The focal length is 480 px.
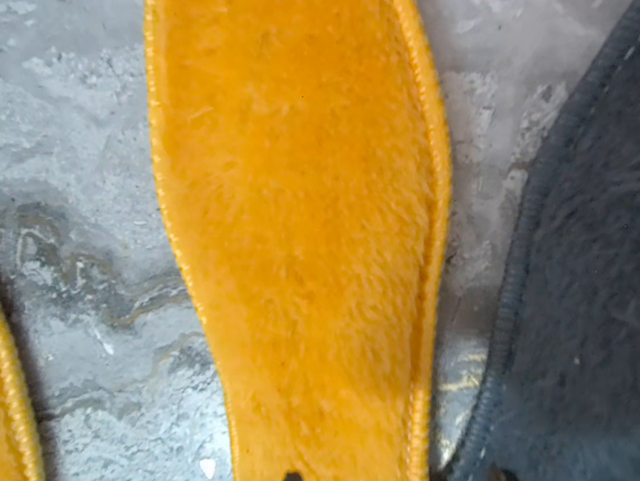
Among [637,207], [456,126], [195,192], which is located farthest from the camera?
[195,192]

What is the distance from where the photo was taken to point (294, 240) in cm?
12.7

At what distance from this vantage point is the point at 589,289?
99mm

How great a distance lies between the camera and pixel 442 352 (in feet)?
0.41

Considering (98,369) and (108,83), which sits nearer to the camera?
(108,83)

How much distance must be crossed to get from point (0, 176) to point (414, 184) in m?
0.14

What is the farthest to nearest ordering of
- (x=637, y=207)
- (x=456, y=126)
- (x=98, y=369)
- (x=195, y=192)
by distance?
1. (x=98, y=369)
2. (x=195, y=192)
3. (x=456, y=126)
4. (x=637, y=207)

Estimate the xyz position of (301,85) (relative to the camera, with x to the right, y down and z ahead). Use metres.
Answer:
(-0.004, -0.036, 0.120)

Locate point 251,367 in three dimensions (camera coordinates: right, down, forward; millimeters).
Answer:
(-18, 32, 138)

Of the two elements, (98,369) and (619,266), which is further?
(98,369)

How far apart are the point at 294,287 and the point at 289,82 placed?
0.159ft

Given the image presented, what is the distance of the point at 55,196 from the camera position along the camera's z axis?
0.543 ft

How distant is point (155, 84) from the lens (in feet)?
0.45

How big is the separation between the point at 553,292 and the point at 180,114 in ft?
0.34

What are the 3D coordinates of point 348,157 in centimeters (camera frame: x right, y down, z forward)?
(0.8, -1.9, 11.7)

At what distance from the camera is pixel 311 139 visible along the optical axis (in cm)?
12.1

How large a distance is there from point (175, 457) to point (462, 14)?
15.0cm

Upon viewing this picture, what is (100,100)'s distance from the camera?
152 millimetres

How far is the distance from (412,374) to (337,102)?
0.07 m

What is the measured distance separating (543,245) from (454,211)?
23 millimetres

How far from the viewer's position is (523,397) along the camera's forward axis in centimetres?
11.0

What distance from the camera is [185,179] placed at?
0.14m
